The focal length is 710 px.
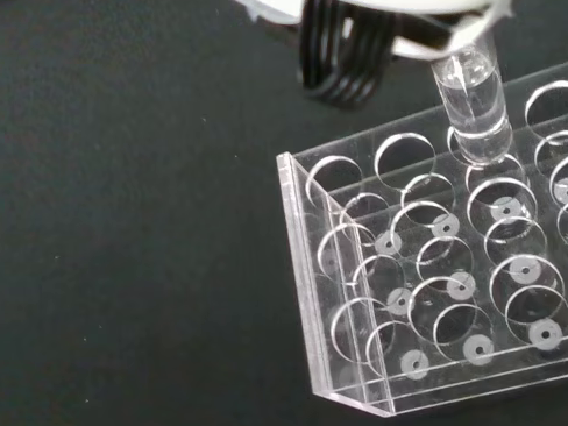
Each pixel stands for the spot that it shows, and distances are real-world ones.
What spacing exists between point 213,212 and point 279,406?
9.4 cm

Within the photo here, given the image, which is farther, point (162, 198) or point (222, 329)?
point (162, 198)

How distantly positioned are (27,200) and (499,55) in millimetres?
246

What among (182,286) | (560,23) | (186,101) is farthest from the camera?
(186,101)

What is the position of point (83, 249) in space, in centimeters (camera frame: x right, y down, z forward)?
(-9.8, 1.8, 35.2)

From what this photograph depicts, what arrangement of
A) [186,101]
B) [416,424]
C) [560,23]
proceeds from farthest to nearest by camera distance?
[186,101] > [560,23] > [416,424]

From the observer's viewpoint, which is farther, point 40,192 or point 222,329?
point 40,192

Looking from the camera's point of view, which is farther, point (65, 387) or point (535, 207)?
point (65, 387)

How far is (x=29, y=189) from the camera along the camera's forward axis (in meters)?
0.379

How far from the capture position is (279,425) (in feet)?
0.932

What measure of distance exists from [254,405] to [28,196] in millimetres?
173

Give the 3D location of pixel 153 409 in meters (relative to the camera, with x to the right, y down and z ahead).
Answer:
(-0.056, 0.084, 0.309)

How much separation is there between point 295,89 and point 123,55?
0.108 meters

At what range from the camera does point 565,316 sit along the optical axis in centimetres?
25.3

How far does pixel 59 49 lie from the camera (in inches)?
15.99

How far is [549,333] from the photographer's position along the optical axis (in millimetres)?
253

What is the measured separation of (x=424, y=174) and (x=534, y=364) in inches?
3.25

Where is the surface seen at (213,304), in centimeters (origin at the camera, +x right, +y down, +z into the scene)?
(-3.1, 4.0, 31.4)

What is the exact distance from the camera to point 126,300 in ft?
1.091

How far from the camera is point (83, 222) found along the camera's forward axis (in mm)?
358

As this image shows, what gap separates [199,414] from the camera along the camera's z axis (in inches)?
11.78

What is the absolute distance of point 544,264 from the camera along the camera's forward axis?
261 millimetres

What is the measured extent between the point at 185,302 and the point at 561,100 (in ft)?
0.588
